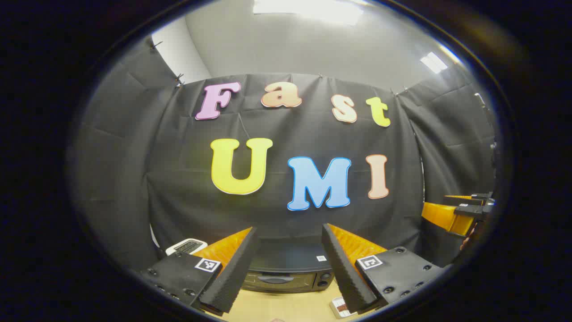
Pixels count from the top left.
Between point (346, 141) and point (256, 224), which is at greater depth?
Point (346, 141) is further away.
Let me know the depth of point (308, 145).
Point (308, 145) sits about 77.1 centimeters away.
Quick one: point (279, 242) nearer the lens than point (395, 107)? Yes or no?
Yes
